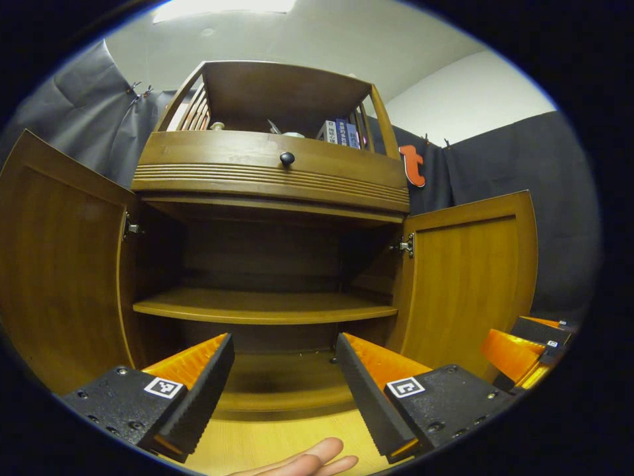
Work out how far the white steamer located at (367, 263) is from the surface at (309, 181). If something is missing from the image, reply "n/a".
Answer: n/a
So how far away from us is the dark knob in this picture? If something is missing from the image, reply "n/a".
Answer: about 31.9 cm
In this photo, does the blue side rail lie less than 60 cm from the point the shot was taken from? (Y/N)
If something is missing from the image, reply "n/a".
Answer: n/a
what depth is the surface at (164, 101) at
Answer: about 54.6 cm
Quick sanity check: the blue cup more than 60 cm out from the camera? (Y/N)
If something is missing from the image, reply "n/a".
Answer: n/a
